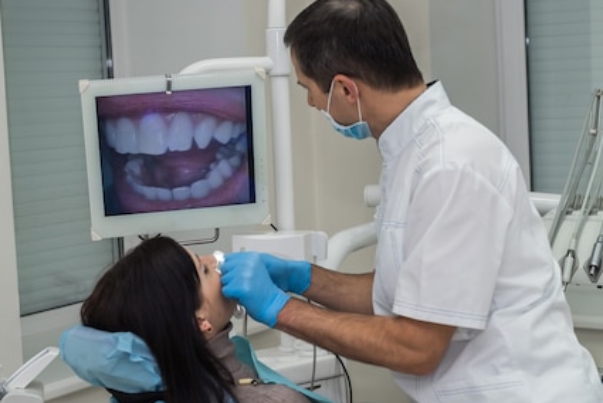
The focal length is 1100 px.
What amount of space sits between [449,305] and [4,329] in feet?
3.71

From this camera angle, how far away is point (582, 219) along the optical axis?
264 centimetres

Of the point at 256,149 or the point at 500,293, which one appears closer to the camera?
the point at 500,293

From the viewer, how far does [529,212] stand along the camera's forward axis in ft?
5.33

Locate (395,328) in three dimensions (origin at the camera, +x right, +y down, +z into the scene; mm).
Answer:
(132, 179, 1556)

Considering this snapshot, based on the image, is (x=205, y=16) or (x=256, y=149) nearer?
(x=256, y=149)

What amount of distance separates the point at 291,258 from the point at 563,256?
0.78 meters

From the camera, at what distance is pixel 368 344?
1.57 m

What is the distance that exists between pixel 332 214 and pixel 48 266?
2.69 feet

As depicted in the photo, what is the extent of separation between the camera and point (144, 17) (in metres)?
2.99

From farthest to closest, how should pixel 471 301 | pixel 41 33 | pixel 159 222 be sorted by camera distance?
pixel 41 33
pixel 159 222
pixel 471 301

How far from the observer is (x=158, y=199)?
81.9 inches

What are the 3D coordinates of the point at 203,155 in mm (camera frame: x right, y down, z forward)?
(-187, -88, 2098)

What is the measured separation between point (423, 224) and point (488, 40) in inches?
73.9

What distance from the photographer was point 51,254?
2.83 m

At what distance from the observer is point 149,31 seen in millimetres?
2986

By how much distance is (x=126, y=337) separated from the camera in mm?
1553

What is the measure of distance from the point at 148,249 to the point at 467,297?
0.50 m

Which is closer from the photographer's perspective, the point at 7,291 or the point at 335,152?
the point at 7,291

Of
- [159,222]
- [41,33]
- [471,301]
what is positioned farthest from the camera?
[41,33]

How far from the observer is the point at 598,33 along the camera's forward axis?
126 inches

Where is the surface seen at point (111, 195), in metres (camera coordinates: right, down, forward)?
(-0.36, -0.01, 2.05)

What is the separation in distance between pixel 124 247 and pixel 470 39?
3.82 ft
